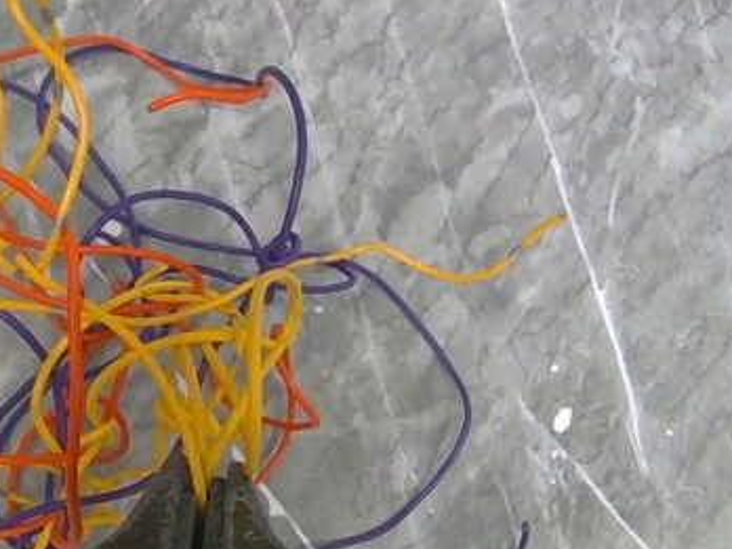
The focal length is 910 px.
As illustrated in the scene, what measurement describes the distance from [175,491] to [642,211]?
0.220m

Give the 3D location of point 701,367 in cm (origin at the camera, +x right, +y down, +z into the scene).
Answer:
(10.5, 3.0, 30.0)

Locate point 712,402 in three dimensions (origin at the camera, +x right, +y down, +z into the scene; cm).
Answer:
(10.8, 4.1, 29.9)

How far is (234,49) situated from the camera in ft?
0.852

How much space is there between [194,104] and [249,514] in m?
0.163

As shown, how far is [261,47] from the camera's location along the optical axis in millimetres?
263

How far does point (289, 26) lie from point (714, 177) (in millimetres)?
150

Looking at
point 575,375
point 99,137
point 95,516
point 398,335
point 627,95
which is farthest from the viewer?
point 627,95

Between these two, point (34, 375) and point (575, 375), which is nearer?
point (34, 375)

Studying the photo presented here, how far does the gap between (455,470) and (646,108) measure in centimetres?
13.7

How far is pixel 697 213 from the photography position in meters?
0.312

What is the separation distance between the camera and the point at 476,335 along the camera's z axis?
27.1 centimetres

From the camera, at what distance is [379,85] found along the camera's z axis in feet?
0.904

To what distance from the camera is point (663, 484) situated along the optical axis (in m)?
0.285

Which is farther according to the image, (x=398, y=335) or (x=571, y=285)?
(x=571, y=285)

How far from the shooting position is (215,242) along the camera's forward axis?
24.4 cm

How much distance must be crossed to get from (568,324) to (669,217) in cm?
5.4

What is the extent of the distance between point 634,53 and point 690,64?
2.2 cm

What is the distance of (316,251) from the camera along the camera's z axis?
256mm

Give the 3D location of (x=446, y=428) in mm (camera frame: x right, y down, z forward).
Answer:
(22, 44, 260)

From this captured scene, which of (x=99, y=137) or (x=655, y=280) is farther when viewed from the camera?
(x=655, y=280)

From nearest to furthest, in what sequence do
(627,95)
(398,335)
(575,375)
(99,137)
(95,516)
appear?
(95,516)
(99,137)
(398,335)
(575,375)
(627,95)

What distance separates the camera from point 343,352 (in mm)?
253
